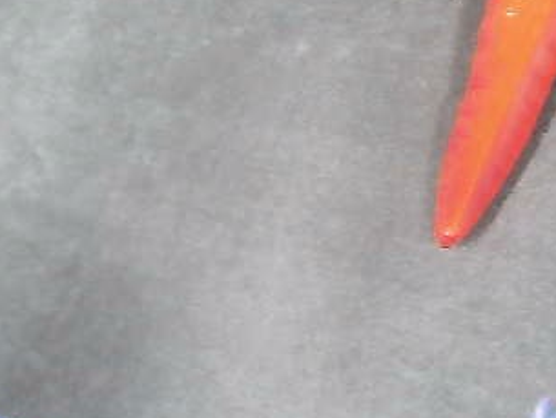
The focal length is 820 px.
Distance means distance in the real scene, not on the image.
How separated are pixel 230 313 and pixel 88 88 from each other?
0.161 m

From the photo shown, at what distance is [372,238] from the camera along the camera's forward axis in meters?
0.360

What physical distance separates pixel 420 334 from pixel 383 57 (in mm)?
134

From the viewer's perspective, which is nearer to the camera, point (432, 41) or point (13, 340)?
point (432, 41)

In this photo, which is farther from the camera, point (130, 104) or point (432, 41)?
point (130, 104)

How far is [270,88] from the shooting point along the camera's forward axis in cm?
40.7

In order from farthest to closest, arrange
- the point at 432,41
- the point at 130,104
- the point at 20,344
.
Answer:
the point at 130,104 → the point at 20,344 → the point at 432,41

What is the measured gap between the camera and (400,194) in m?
0.362

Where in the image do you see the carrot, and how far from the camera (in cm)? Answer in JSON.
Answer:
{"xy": [518, 68], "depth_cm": 33.2}

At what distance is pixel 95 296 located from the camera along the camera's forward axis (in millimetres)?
402

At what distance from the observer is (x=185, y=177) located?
40.6 centimetres

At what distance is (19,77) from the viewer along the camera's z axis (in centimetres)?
47.5

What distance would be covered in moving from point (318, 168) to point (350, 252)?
1.78 inches

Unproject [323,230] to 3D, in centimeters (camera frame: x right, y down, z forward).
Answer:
(2.0, 1.0, 36.9)

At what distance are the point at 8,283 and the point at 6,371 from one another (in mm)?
47

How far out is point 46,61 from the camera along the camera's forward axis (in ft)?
1.544

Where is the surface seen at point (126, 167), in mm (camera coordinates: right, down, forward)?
(-78, -21, 422)

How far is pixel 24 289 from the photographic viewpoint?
42.0 cm
